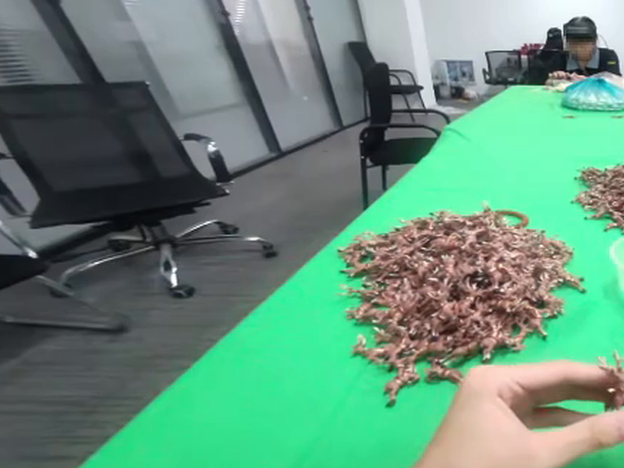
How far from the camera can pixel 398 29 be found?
4526 millimetres

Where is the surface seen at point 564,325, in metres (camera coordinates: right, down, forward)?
(0.219, 0.120, 0.399)

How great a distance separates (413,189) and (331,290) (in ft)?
1.30

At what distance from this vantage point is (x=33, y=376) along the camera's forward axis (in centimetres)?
173.6

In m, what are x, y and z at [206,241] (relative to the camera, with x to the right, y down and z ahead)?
(-0.403, 0.047, 2.493)

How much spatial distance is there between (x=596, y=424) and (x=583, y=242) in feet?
1.38

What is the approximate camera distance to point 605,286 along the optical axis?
0.44 m

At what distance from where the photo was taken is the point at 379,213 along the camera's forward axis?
2.568 ft

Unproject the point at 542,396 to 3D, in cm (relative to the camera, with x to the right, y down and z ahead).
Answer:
(11.9, 12.8, 24.4)

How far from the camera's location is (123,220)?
7.693 ft

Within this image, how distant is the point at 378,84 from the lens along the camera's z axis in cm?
247.9

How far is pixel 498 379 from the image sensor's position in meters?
0.23

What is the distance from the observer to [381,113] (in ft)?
7.98

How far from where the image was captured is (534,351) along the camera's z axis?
1.247 ft
